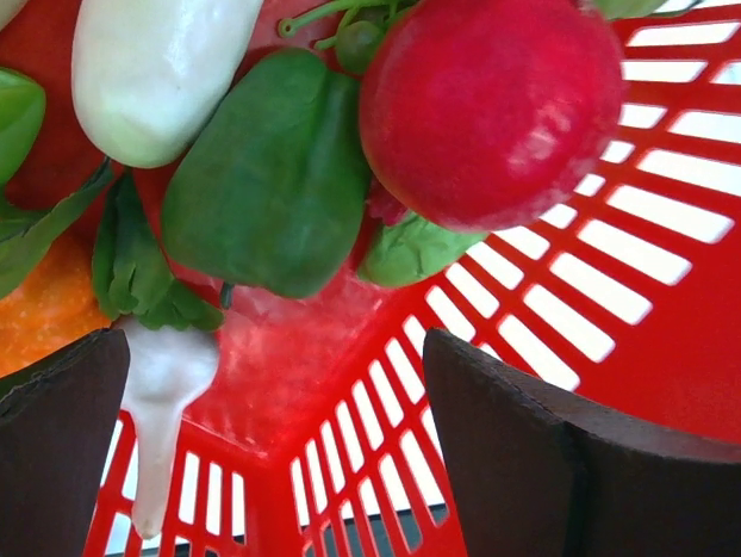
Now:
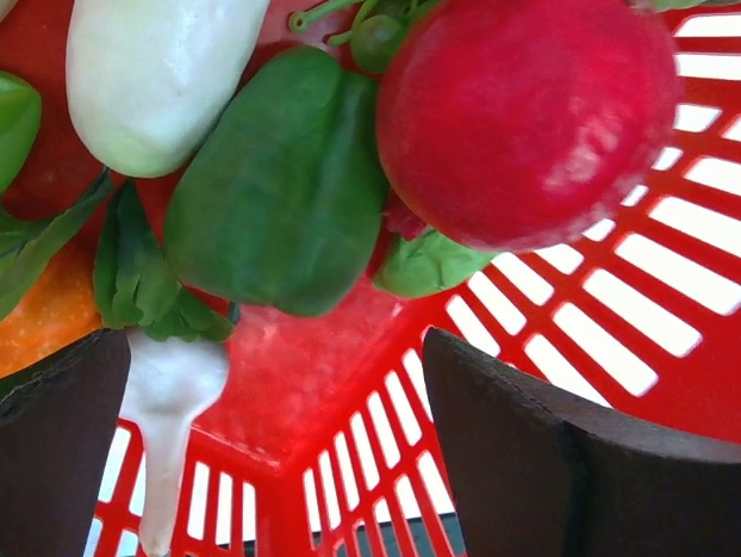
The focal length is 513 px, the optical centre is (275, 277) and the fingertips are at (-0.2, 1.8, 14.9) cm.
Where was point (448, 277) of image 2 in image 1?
[427, 265]
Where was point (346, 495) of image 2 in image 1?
[332, 484]
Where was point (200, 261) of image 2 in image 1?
[197, 244]
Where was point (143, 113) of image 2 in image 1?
[144, 105]
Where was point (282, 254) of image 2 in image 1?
[273, 237]
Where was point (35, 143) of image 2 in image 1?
[37, 138]
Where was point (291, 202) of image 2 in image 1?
[281, 187]
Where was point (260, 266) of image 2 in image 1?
[253, 247]
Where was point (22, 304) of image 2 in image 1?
[22, 287]
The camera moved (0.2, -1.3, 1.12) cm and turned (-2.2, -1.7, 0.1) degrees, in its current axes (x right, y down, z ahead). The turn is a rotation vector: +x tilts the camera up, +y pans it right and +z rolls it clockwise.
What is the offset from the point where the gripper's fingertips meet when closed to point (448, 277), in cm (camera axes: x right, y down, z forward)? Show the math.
Match in image 1: (427, 265)
Lens distortion: small
Corrected for the turn = (427, 265) rotated by (2.2, 1.7, -0.1) degrees = (444, 245)
Parallax in y = 245 - 277 = -32 px
Pixels from centre = 245 - 277 = -32 px
Depth = (focal length * move down - pixels from centre * move ahead) / parallax = (513 * (-1.3) - (-32) * 1.12) / (-32) = (-666.9 - (-35.84)) / (-32) = -631.06 / (-32) = 19.7 cm
Right of the camera = (x - centre x) * depth / focal length = (448 - 275) * 19.7 / 513 = 6.6 cm
Down from the camera = (y - centre y) * depth / focal length = (277 - 277) * 19.7 / 513 = 0.0 cm
From the fingertips = (right, down, depth) - fingertips = (6.6, 0.0, 19.7) - (-0.2, 1.8, 14.9) = (6.8, -1.8, 4.8) cm
Between the fingers? no
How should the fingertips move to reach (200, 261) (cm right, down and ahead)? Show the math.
Match in image 1: (197, 244)
Lens distortion: small
Corrected for the turn = (197, 244) rotated by (2.2, 1.7, -0.1) degrees = (212, 224)
Parallax in y = 224 - 261 = -37 px
Pixels from centre = 224 - 277 = -53 px
Depth = (focal length * move down - pixels from centre * move ahead) / parallax = (513 * (-1.3) - (-53) * 1.12) / (-37) = (-666.9 - (-59.36)) / (-37) = -607.54 / (-37) = 16.4 cm
Right of the camera = (x - centre x) * depth / focal length = (200 - 275) * 16.4 / 513 = -2.4 cm
Down from the camera = (y - centre y) * depth / focal length = (261 - 277) * 16.4 / 513 = -0.5 cm
From the fingertips = (right, down, depth) - fingertips = (-2.4, -0.5, 16.4) - (-0.2, 1.8, 14.9) = (-2.2, -2.3, 1.5) cm
Between the fingers? no
